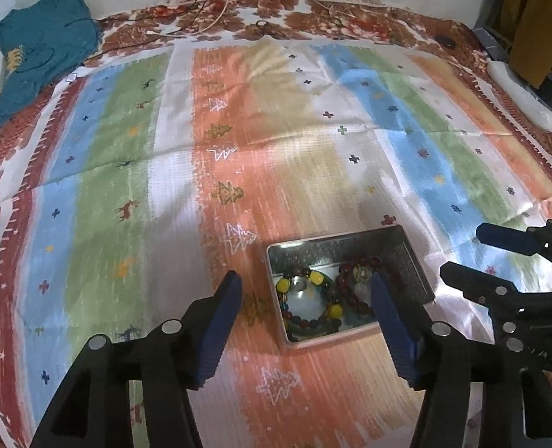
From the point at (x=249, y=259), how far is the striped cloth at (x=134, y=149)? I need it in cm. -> ~25.5 centimeters
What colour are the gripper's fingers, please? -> Black
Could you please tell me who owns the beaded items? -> I can't tell from the photo.
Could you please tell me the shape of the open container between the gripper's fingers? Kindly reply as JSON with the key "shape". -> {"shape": "rectangular"}
